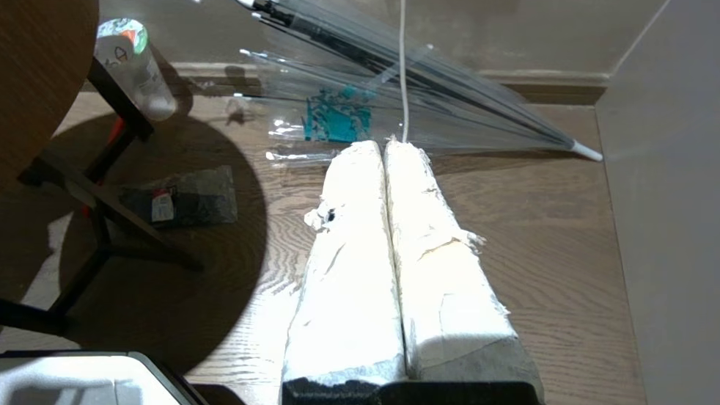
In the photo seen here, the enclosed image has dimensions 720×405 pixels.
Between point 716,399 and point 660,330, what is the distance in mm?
116

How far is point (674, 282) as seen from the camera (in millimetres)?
634

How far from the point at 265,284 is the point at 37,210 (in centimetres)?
42.6

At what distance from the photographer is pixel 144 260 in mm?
758

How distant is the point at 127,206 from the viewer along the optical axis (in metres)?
0.784

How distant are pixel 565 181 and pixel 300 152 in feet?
1.489

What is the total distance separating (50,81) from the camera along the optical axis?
13.03 inches

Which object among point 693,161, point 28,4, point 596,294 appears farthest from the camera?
point 596,294

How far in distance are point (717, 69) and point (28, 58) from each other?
2.280 ft

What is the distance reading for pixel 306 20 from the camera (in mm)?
622

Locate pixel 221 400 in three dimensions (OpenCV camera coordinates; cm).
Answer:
(-20.1, 28.4, 68.3)

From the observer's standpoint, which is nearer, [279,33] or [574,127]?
[279,33]

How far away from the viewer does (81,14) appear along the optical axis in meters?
0.358

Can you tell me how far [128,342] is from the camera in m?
0.708

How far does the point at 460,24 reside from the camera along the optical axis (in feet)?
2.345

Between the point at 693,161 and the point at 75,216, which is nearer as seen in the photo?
the point at 693,161

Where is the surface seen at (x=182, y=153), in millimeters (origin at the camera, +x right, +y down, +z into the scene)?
(-319, -87, 833)

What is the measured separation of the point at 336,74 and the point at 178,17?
27.0 cm

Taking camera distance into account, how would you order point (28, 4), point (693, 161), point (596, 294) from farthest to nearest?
point (596, 294)
point (693, 161)
point (28, 4)

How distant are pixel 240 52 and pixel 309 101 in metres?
0.187

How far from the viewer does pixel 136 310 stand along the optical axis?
727mm

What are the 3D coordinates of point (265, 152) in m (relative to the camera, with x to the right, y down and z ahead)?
(-0.170, -0.088, 0.835)

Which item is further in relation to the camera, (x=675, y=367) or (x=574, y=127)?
(x=574, y=127)
